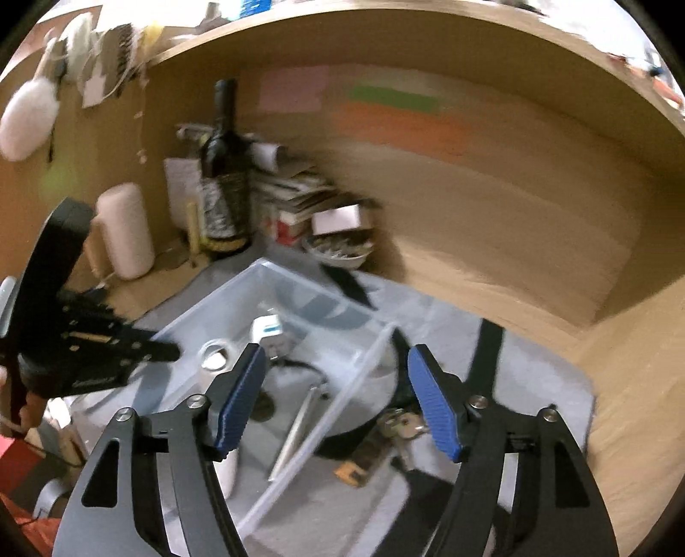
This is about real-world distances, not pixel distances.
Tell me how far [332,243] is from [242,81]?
40.9cm

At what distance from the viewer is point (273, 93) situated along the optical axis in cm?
39.6

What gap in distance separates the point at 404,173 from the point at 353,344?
26.4cm

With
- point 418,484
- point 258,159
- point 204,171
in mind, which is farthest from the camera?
point 258,159

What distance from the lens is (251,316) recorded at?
30.7cm

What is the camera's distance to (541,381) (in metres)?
0.26

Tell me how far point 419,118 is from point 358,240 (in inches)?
8.37

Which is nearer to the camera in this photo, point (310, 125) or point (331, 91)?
point (331, 91)

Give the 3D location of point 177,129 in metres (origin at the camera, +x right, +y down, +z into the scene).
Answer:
(-0.291, -0.285, 0.361)

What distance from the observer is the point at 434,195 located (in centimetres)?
36.1

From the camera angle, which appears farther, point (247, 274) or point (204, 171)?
point (204, 171)

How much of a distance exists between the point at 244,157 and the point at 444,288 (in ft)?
1.22

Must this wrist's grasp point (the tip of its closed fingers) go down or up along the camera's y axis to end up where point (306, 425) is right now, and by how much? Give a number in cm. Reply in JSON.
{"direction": "down", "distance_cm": 9.1}

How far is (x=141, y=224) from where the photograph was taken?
0.33 meters

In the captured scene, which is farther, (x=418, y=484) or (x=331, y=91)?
(x=331, y=91)

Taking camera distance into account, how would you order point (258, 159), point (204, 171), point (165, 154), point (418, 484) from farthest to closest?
point (165, 154) > point (258, 159) > point (204, 171) > point (418, 484)

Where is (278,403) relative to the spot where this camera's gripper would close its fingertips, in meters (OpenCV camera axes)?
(-0.056, 0.079, 0.105)

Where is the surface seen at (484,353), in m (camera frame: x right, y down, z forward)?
(0.201, 0.094, 0.306)

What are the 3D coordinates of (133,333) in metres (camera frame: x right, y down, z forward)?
(-0.168, 0.042, 0.171)

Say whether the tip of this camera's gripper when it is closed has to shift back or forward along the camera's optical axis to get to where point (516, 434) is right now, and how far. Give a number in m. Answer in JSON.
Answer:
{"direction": "back", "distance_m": 0.071}

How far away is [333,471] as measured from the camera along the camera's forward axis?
18.6 cm

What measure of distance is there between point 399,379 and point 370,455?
0.10 m

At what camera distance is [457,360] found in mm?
297

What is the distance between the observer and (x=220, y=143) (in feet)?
0.94

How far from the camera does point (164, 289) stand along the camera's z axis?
13.89 inches

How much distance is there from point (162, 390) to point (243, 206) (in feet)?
0.86

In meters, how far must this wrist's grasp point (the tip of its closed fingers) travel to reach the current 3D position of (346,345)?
0.16
